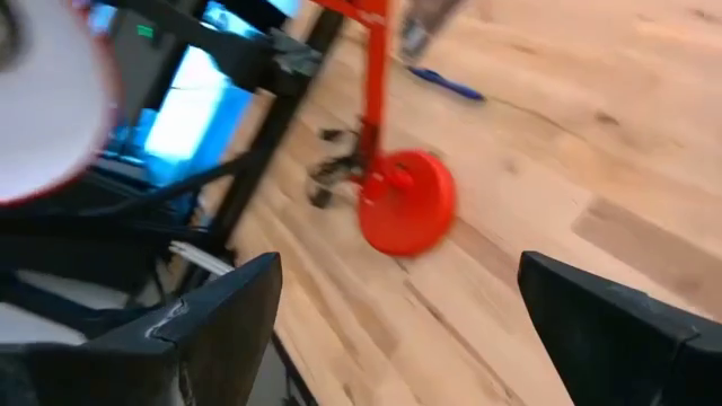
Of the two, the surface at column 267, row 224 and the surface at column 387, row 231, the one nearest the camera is the surface at column 387, row 231.
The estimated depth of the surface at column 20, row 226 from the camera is 533 millimeters.
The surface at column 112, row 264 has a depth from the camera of 2736 millimeters.
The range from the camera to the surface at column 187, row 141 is 2904 millimeters.
